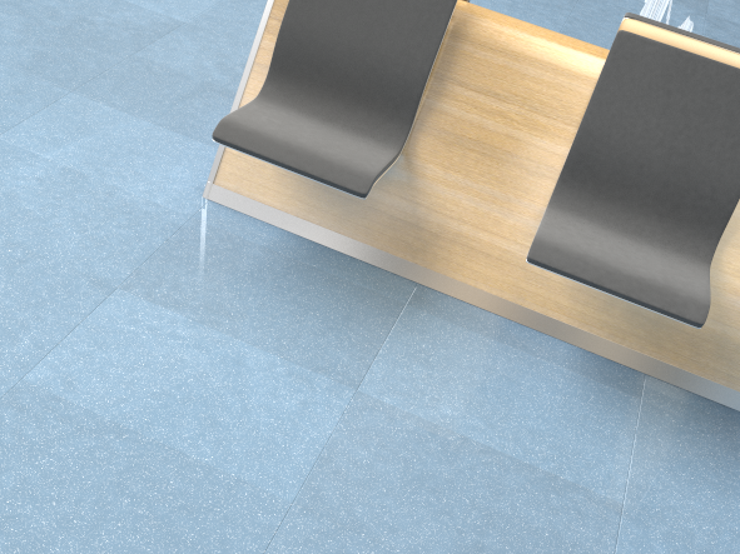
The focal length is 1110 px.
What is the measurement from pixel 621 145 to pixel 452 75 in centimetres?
55

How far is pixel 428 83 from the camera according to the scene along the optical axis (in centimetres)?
345

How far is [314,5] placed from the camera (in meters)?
3.41

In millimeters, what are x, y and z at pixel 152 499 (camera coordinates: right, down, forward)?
(-491, 503, 2491)

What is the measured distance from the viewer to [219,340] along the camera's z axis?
3035 mm

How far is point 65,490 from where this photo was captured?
244 centimetres

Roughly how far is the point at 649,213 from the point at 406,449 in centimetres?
108

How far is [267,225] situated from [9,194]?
0.82 meters

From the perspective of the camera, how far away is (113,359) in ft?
9.35

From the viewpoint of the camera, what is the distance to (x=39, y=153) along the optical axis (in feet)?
11.8

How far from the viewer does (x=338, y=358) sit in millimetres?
3114

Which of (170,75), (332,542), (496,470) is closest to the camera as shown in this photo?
(332,542)

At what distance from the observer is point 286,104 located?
348 centimetres

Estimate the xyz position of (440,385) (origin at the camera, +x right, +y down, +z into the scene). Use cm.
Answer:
(19, 30, 313)

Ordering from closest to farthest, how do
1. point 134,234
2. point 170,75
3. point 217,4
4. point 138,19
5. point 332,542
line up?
point 332,542
point 134,234
point 170,75
point 138,19
point 217,4

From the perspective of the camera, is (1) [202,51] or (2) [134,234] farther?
(1) [202,51]

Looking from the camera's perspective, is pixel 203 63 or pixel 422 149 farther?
pixel 203 63

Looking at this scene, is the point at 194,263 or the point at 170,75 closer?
the point at 194,263

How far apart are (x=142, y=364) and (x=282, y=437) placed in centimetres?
42

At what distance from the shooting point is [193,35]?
15.6ft

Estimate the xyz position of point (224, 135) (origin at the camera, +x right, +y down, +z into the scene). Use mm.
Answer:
(-422, -412, 3198)

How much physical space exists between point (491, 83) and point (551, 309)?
0.72 metres

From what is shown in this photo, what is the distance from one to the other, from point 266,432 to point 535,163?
1241 millimetres
